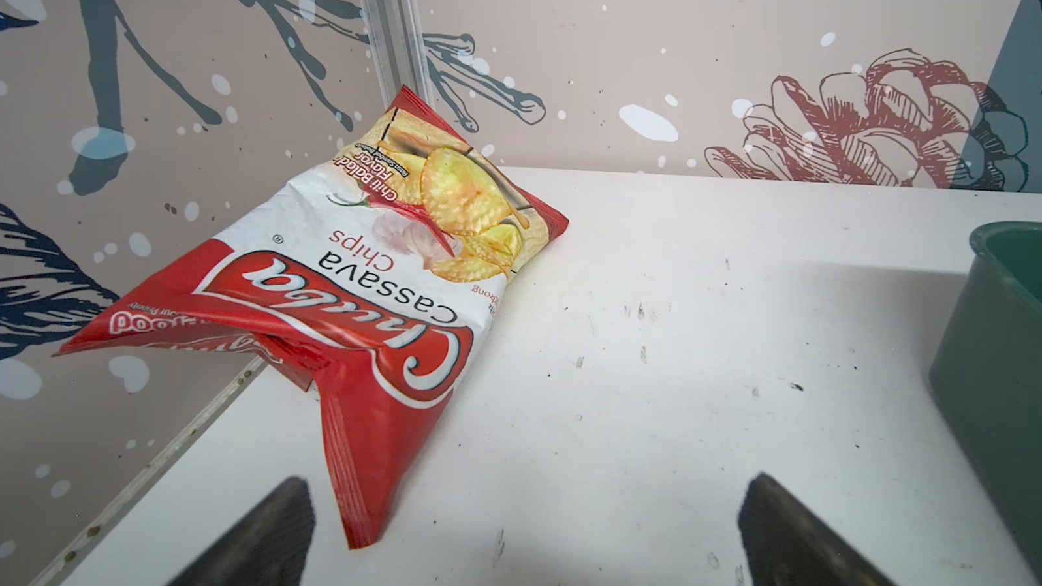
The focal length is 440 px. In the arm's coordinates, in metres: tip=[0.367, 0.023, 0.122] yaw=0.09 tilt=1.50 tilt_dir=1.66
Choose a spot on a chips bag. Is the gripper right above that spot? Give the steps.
Chips bag: pixel (387, 269)
Going straight down, the gripper lands: below the picture
Gap right in the picture ≈ -0.083 m
Gap up in the picture ≈ 0.168 m
Picture right, in the arm's axes = (cos(yaw), sin(yaw)) = (cos(0.09), sin(0.09)) = (0.996, 0.090)
Picture up, in the arm's axes = (-sin(yaw), cos(yaw)) = (-0.090, 0.996)
Move = gap right * picture right + gap up * picture up = -0.083 * (0.996, 0.090) + 0.168 * (-0.090, 0.996) = (-0.098, 0.160) m
Goal = tip + move = (0.367, 0.023) + (-0.098, 0.160) = (0.269, 0.183) m
Distance to move = sqrt((-0.098)^2 + 0.160^2) = 0.188 m
Lined up (within 0.02 m)? 0.188 >= 0.02, so no
